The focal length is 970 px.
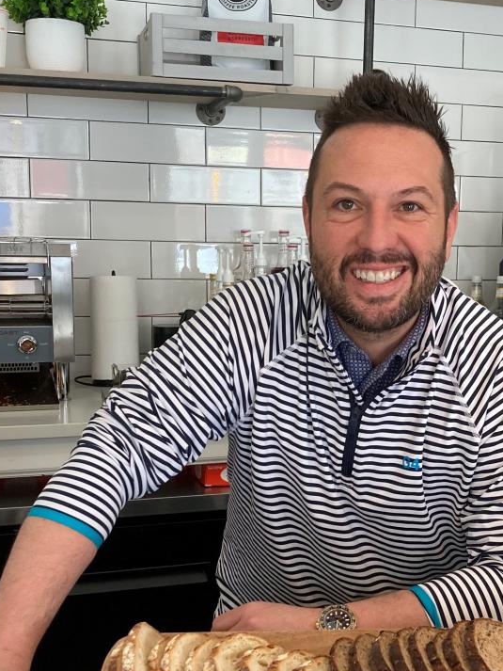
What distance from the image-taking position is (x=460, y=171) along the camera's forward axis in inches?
122

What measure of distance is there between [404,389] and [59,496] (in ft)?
1.68

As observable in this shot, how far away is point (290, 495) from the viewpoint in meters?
1.50

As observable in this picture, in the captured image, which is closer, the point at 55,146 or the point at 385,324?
the point at 385,324

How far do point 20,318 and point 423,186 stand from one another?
3.91 feet

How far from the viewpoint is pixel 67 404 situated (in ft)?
7.80

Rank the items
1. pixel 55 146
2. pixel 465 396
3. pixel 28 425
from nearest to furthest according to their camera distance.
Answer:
pixel 465 396 → pixel 28 425 → pixel 55 146

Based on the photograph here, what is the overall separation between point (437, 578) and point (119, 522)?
1.06 metres

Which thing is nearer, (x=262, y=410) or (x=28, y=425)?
(x=262, y=410)

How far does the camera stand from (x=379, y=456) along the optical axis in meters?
1.41

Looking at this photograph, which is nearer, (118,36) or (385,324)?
(385,324)

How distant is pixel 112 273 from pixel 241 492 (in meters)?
1.31

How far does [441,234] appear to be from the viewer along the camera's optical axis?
1.48 meters

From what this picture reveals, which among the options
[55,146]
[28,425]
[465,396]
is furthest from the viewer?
[55,146]

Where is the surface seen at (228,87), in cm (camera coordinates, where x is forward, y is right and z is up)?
(255, -6, 63)

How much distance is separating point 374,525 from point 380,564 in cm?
7

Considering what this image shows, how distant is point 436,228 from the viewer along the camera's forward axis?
1.46 metres

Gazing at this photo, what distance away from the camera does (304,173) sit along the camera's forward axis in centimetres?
297

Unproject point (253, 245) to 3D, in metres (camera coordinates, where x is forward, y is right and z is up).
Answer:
(2.85, 0.01, 0.26)

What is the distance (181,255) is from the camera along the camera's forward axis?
2860mm

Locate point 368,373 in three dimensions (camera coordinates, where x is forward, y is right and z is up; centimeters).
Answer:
(147, 18, -6)

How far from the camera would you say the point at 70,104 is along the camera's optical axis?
9.08ft

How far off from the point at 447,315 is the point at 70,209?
1.56m
